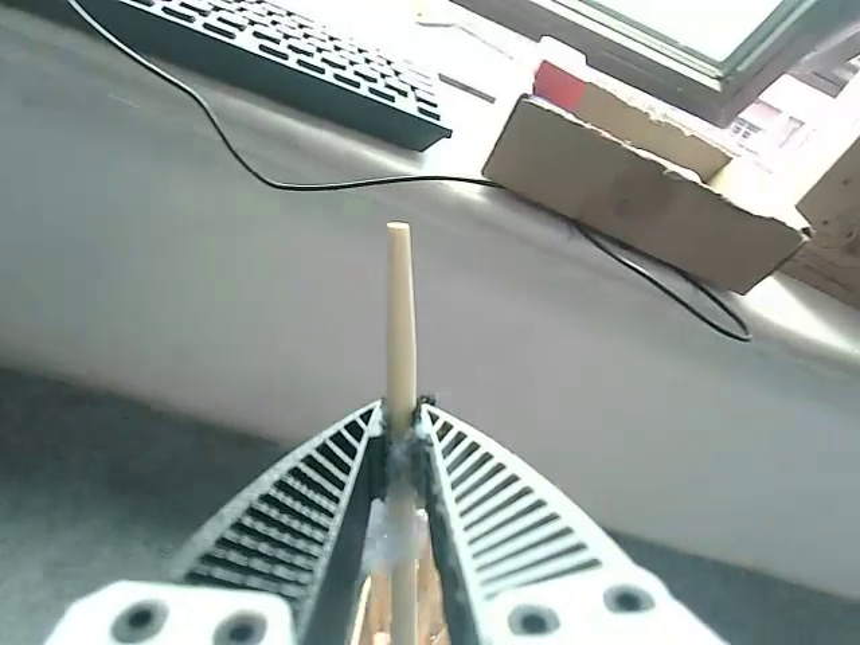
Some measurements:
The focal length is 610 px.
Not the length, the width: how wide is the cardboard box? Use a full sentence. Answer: Side to side, the width of the cardboard box is about 5.1 cm.
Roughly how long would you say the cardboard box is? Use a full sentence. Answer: At full length, the cardboard box measures close to 17.9 cm.
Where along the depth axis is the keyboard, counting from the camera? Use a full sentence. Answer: The depth at the keyboard is 32.1 cm.
